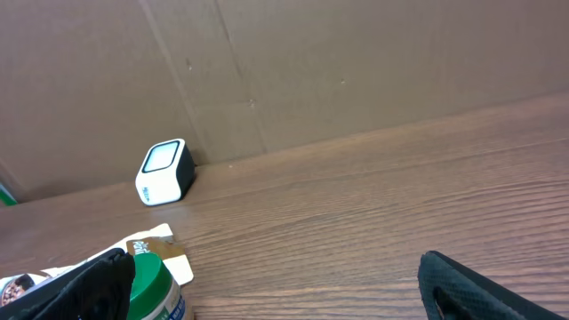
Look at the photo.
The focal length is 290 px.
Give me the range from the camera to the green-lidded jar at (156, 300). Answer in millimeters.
Approximately 254 millimeters.
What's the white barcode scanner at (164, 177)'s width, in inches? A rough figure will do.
About 5 inches across.
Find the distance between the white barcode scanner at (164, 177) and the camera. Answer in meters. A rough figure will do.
Looks like 0.55 meters.
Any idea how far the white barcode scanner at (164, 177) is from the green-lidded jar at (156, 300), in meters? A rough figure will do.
It comes to 0.33 meters.
